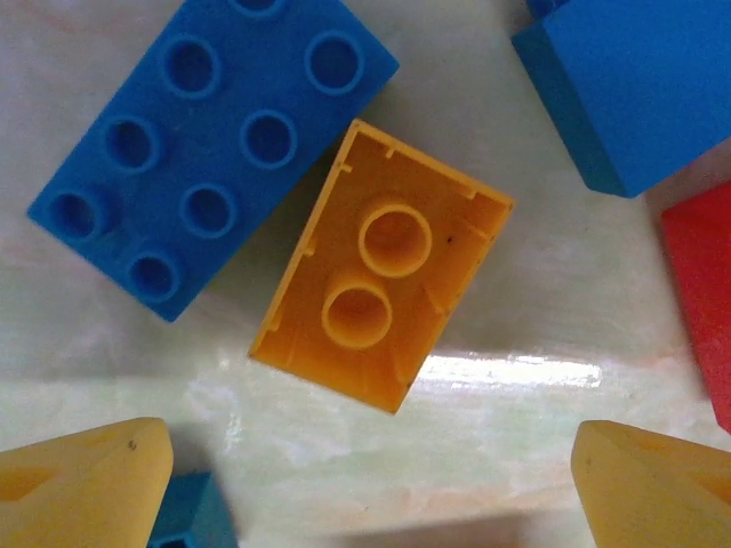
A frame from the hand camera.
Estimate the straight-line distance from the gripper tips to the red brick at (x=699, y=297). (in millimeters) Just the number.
80

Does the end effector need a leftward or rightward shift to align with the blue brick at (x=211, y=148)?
left

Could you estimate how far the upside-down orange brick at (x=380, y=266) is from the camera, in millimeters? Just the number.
86

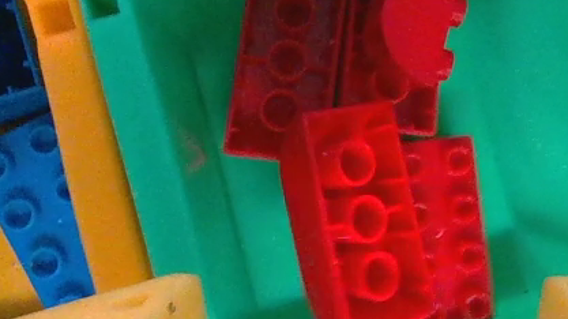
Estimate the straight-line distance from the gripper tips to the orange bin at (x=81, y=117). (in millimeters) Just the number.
68

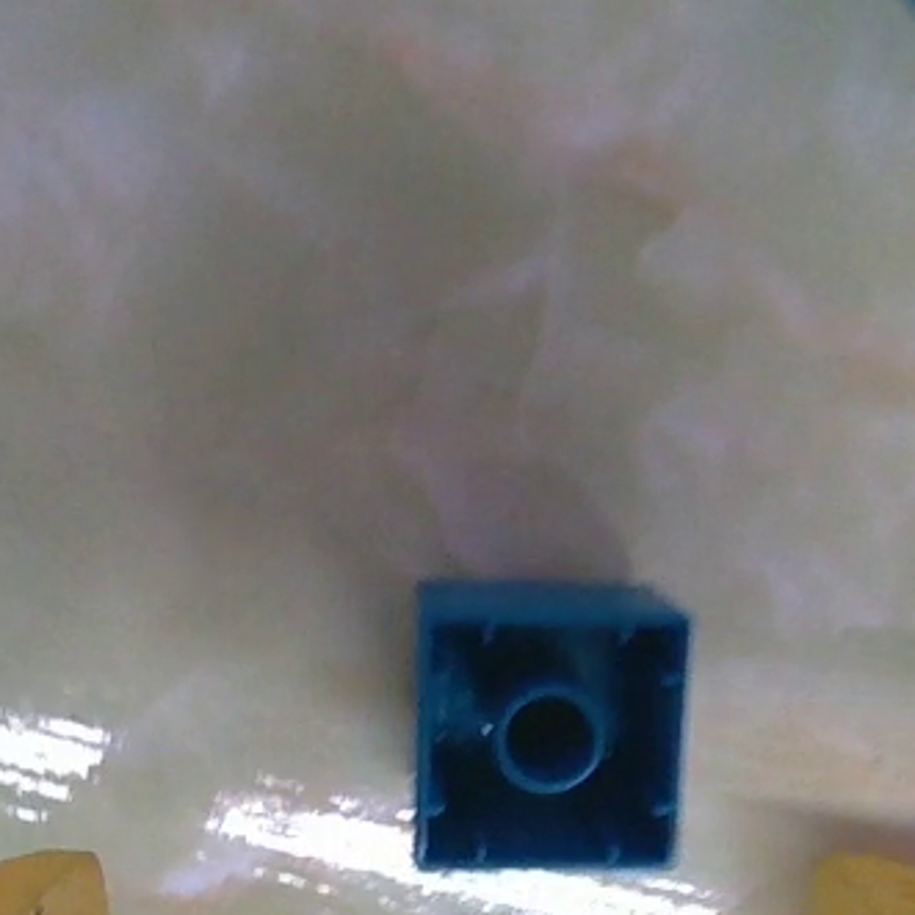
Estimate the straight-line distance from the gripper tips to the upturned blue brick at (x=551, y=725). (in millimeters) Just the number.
44

